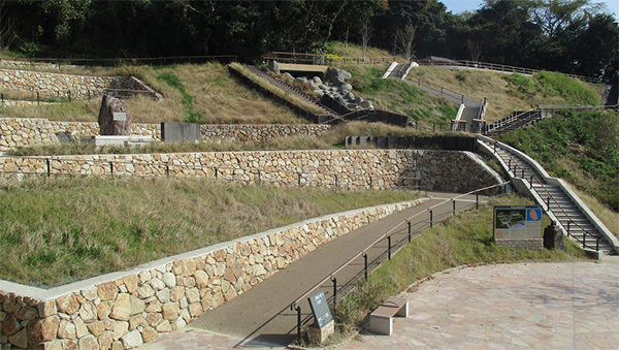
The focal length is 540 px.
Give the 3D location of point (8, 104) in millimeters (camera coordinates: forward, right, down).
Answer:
(24641, -13678, -3191)

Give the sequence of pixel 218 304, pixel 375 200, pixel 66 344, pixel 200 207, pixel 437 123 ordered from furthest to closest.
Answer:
pixel 437 123, pixel 375 200, pixel 200 207, pixel 218 304, pixel 66 344

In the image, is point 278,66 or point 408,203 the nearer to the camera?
point 408,203

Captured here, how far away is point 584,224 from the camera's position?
21.3 m

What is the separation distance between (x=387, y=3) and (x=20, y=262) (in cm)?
6965

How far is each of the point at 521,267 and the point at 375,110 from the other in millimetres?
16236

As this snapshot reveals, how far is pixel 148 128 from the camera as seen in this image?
2552cm

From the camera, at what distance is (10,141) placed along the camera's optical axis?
20.5 meters

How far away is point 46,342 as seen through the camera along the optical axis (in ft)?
24.1

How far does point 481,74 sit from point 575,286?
134ft

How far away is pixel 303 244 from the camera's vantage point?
14.4 meters

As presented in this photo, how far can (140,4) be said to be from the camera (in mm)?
40344

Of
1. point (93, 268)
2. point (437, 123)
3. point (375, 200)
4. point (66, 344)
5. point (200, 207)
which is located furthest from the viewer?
point (437, 123)

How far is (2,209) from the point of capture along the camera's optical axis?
1005 cm

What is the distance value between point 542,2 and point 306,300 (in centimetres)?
7375

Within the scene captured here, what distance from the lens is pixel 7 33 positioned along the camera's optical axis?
126 ft

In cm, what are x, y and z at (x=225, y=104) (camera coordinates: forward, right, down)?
(3247, -504, -420)

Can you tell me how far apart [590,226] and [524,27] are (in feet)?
186

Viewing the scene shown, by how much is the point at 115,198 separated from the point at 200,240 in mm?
2080

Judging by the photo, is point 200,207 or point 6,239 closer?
point 6,239

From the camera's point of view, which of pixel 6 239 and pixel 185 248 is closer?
pixel 6 239

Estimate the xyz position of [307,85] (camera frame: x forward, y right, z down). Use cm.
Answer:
(3772, -11, -625)

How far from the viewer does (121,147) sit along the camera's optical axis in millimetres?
18922
